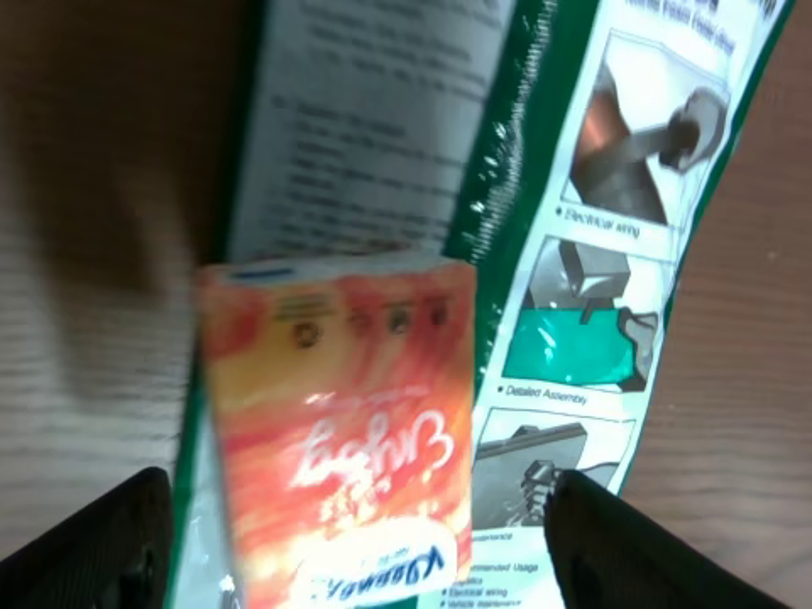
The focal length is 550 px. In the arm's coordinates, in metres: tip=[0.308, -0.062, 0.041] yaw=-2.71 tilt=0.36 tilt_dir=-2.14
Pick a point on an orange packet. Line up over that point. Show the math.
Orange packet: pixel (339, 332)
Going straight down, the gripper lands at: (336, 476)
Offset right in the picture ≈ 0.001 m
Offset up in the picture ≈ 0.028 m
Picture right, in the arm's axes = (cos(yaw), sin(yaw)) = (cos(-2.71), sin(-2.71)) = (-0.908, -0.418)
Picture up, in the arm's axes = (-sin(yaw), cos(yaw)) = (0.418, -0.908)
Move = offset right × picture right + offset up × picture up = 0.001 × (-0.908, -0.418) + 0.028 × (0.418, -0.908) = (0.011, -0.026) m
New position = tip + move = (0.308, -0.062) + (0.011, -0.026) = (0.319, -0.088) m
Length of the move = √(0.011² + (-0.026)²) = 0.028 m
Lined up already (within 0.02 m)? 0.028 ≥ 0.02, so no
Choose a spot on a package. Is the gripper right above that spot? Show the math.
Package: pixel (601, 87)
Going straight down, the gripper lands at: (336, 476)
Offset right in the picture ≈ 0.071 m
Offset up in the picture ≈ 0.074 m
Picture right, in the arm's axes = (cos(yaw), sin(yaw)) = (cos(-2.71), sin(-2.71)) = (-0.908, -0.418)
Picture up, in the arm's axes = (-sin(yaw), cos(yaw)) = (0.418, -0.908)
Move = offset right × picture right + offset up × picture up = 0.071 × (-0.908, -0.418) + 0.074 × (0.418, -0.908) = (-0.034, -0.097) m
New position = tip + move = (0.308, -0.062) + (-0.034, -0.097) = (0.274, -0.159) m
Length of the move = √((-0.034)² + (-0.097)²) = 0.103 m
Lined up (within 0.02 m)? 0.103 ≥ 0.02, so no
